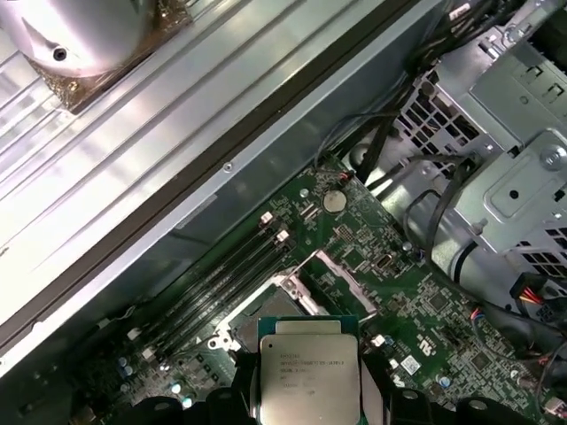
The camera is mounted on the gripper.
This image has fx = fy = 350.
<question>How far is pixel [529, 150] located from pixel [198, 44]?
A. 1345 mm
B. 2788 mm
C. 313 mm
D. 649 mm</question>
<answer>C</answer>
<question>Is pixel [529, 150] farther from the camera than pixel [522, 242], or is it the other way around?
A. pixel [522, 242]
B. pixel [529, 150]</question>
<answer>A</answer>
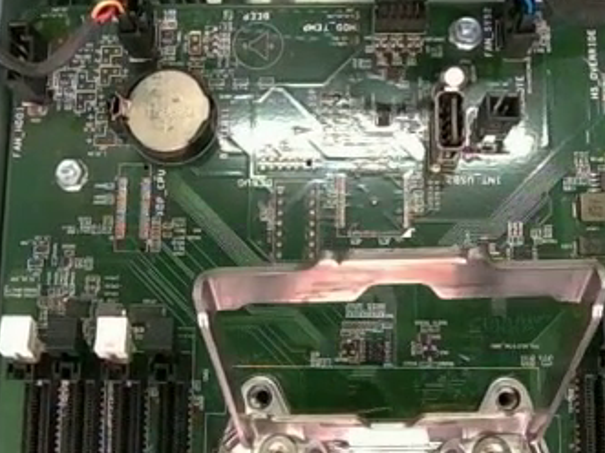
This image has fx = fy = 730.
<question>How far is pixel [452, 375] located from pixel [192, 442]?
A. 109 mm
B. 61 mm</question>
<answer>B</answer>
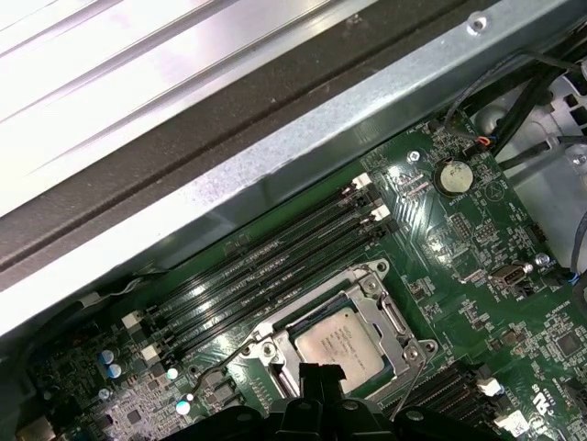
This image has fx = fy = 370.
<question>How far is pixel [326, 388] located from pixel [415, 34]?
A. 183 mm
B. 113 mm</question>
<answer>B</answer>
